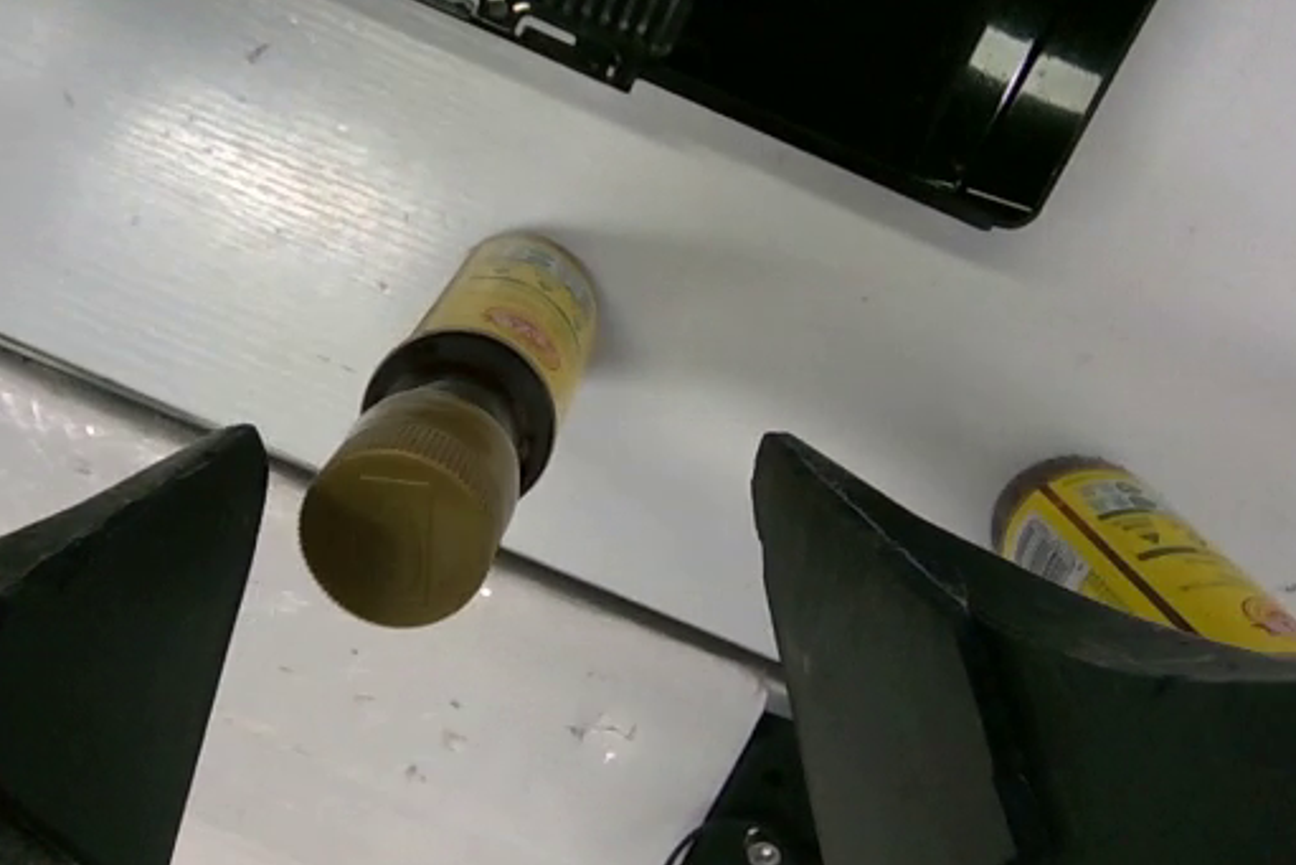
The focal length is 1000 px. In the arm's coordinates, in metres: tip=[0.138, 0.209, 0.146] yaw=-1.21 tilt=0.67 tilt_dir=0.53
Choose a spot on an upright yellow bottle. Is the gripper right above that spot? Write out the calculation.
Upright yellow bottle: pixel (505, 328)
Going straight down, the gripper lands at: (517, 431)
Gap right in the picture ≈ -0.008 m
Gap up in the picture ≈ 0.009 m
Picture right, in the arm's axes = (cos(yaw), sin(yaw)) = (cos(-1.21), sin(-1.21)) = (0.353, -0.936)
Picture up, in the arm's axes = (-sin(yaw), cos(yaw)) = (0.936, 0.353)
Move = gap right × picture right + gap up × picture up = -0.008 × (0.353, -0.936) + 0.009 × (0.936, 0.353) = (0.006, 0.011) m
New position = tip + move = (0.138, 0.209) + (0.006, 0.011) = (0.144, 0.220) m
Length of the move = √(0.006² + 0.011²) = 0.013 m
Lined up (within 0.02 m)? 0.013 < 0.02, so yes
